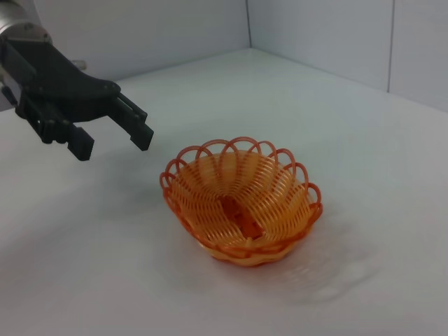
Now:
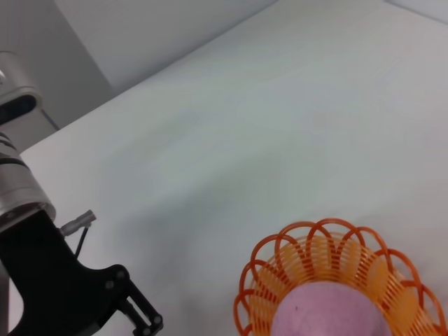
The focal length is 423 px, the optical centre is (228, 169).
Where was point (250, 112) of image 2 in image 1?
[185, 108]
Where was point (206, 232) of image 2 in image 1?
[137, 167]
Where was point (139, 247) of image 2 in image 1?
[75, 175]
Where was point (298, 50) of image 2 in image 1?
[229, 79]
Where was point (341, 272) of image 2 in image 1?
[242, 178]
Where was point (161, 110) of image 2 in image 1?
hidden
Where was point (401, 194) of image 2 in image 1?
[291, 150]
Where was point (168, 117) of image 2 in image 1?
hidden
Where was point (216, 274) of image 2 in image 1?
[142, 188]
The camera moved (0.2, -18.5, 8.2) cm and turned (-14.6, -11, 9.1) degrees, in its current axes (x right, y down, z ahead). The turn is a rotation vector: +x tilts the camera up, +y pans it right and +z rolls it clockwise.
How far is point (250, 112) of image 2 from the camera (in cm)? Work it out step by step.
Same point in image 1: (185, 108)
Lens distortion: small
With the camera's turn undone = (185, 108) rotated by (14.6, 11, -9.1) degrees = (248, -7)
Disparity in y = -7 - 112 = -119 px
Pixels from centre = -7 - 169 = -176 px
Depth = (focal length * move down - pixels from centre * move ahead) / disparity = (423 * (-18.5) - (-176) * 8.2) / (-119) = (-7825.5 - (-1443.2)) / (-119) = -6382.3 / (-119) = 53.6 cm
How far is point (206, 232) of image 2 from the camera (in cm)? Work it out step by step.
Same point in image 1: (137, 167)
Lens distortion: small
With the camera's turn undone = (137, 167) rotated by (14.6, 11, -9.1) degrees = (210, 66)
Disparity in y = 66 - 232 = -166 px
Pixels from centre = 66 - 169 = -103 px
Depth = (focal length * move down - pixels from centre * move ahead) / disparity = (423 * (-18.5) - (-103) * 8.2) / (-166) = (-7825.5 - (-844.6)) / (-166) = -6980.9 / (-166) = 42.1 cm
